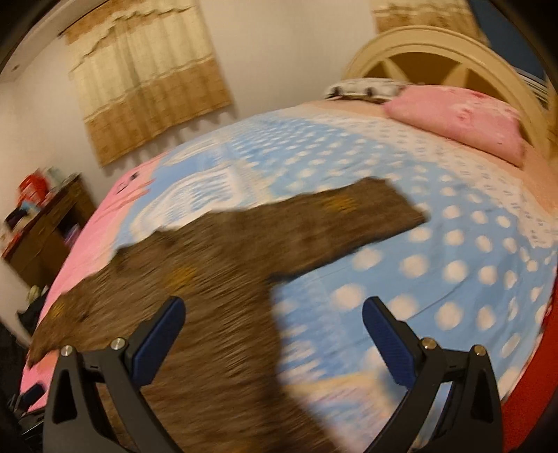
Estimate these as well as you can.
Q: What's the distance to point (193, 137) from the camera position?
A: 69.7 inches from the camera.
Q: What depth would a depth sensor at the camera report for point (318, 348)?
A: About 6.4 inches from the camera.
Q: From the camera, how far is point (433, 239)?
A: Point (433, 239) sits about 7.9 inches away.
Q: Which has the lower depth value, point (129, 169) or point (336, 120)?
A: point (336, 120)
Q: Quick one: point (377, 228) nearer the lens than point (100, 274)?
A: yep
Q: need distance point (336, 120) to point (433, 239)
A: Around 24.3 inches, point to point.
